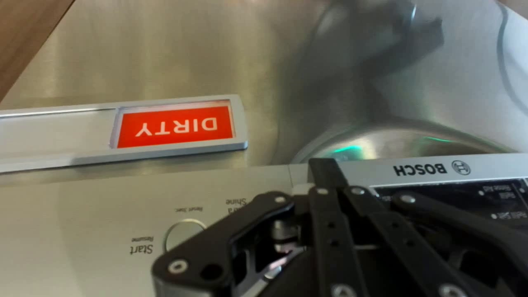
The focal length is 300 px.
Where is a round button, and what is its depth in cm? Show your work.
Location: (187, 227)
Endpoints: (164, 241), (198, 221)
Apparent size = √((198 - 164)² + (241 - 221)²) = 39 px
Real size ≈ 1.9 cm
Distance = focal length · real size / apparent size = 300 · 1.9 / 39 = 14.6 cm
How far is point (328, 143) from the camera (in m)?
0.217
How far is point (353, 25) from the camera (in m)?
0.355
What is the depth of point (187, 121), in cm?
21.4
